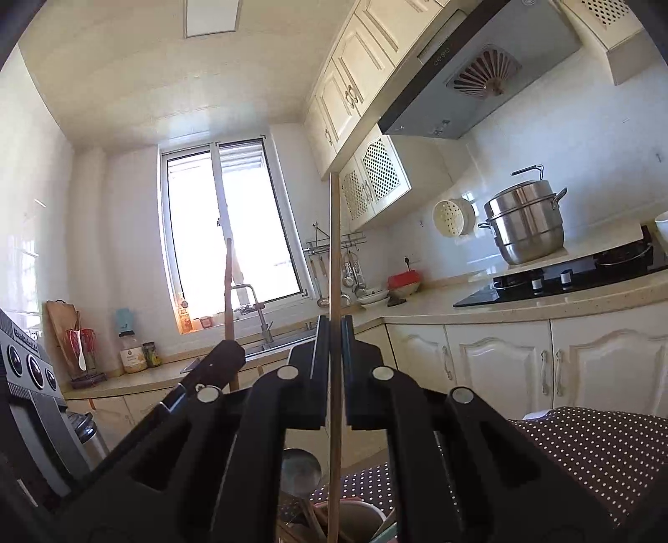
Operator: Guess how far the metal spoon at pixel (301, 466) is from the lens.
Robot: Approximately 14.2 cm
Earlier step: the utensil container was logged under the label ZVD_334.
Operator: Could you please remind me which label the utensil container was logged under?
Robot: It was ZVD_334.
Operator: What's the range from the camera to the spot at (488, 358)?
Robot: Approximately 65.2 cm
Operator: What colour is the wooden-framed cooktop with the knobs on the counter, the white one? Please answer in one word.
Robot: Black
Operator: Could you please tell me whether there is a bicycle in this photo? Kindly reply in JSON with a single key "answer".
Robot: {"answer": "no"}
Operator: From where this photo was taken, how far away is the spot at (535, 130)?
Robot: Approximately 75.7 cm
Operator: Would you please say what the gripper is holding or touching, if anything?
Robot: The gripper is holding a long, thin wooden stick upright between its black jaws.
